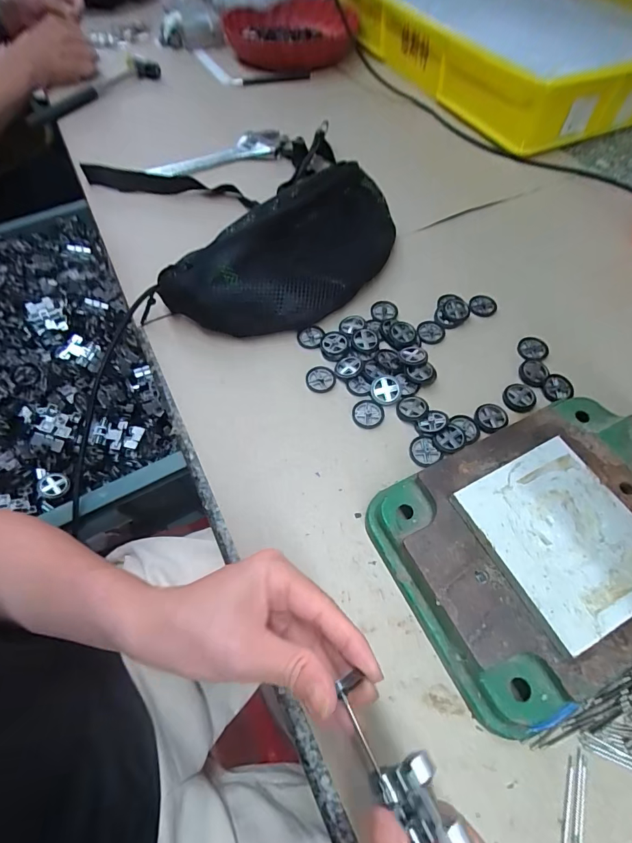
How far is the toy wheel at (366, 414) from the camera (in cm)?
36.1
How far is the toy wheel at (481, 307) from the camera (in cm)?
42.9
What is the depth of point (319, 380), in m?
0.38
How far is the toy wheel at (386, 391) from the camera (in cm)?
36.9
